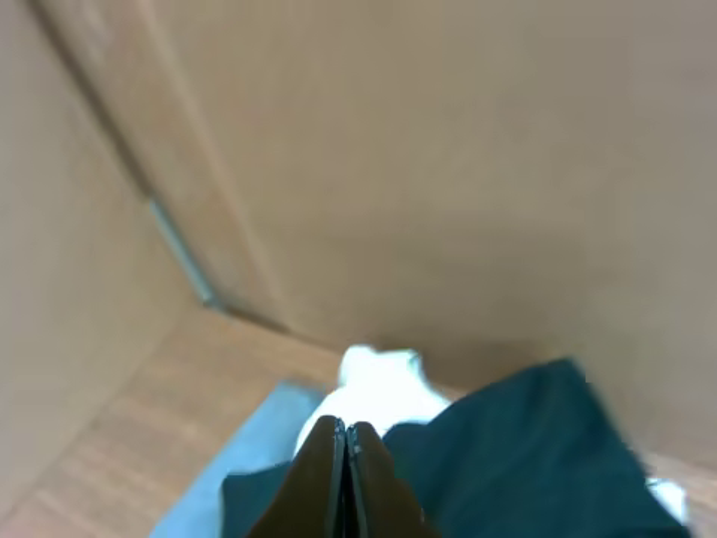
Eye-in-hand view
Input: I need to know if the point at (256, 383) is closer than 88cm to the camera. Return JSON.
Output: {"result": true}
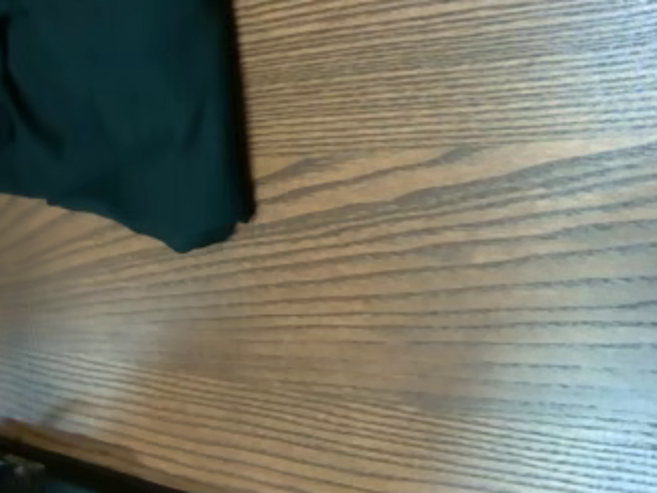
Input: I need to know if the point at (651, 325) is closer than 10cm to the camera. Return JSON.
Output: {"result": false}
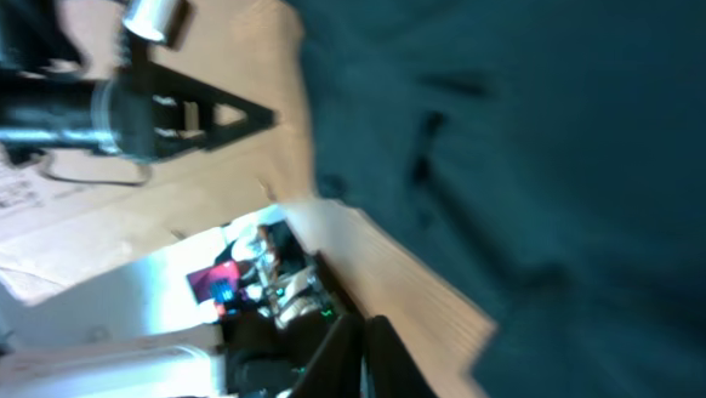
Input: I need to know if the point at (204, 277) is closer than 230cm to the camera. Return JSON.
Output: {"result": false}
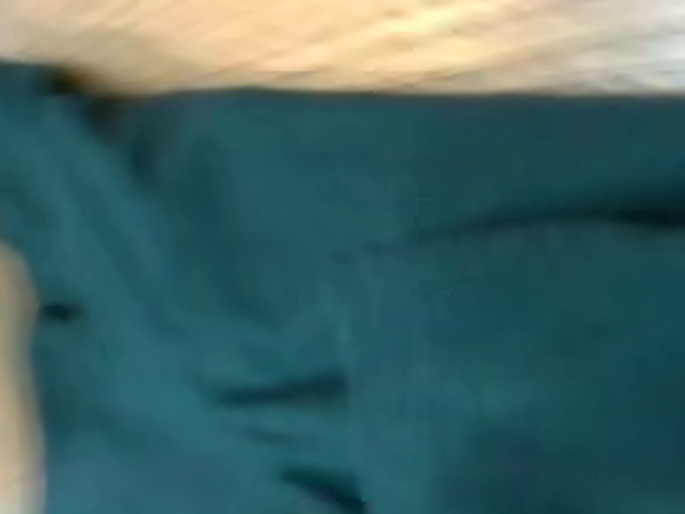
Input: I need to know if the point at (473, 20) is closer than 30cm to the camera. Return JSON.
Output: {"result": true}
